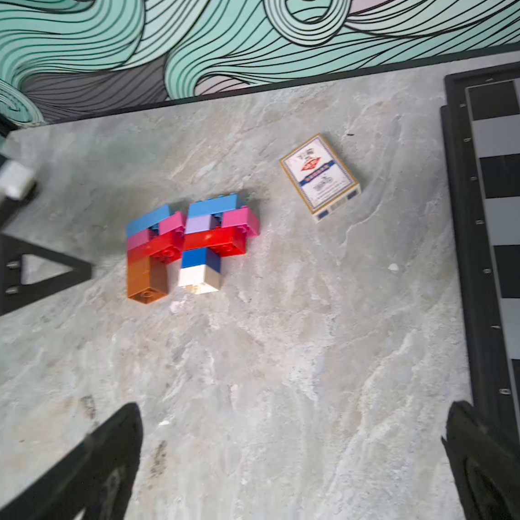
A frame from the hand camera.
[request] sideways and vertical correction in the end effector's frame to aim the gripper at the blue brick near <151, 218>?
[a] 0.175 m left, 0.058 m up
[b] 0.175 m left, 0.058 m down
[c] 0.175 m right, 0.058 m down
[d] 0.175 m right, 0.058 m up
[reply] [b] 0.175 m left, 0.058 m down
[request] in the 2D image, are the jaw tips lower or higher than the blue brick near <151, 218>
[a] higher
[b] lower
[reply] [b] lower
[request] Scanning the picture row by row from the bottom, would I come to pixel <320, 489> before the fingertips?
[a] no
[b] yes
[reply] [b] yes
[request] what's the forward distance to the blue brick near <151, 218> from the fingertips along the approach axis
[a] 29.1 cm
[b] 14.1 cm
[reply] [a] 29.1 cm
